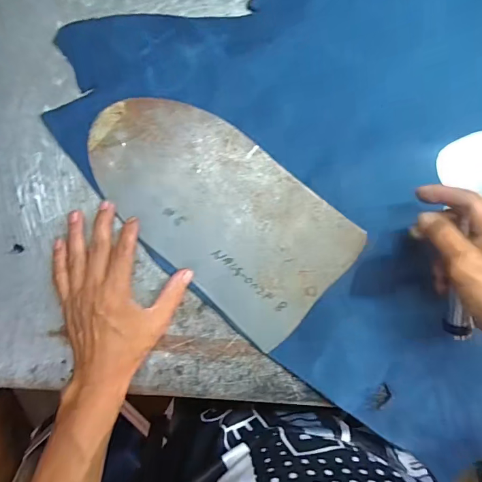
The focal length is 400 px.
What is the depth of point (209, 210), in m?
0.40
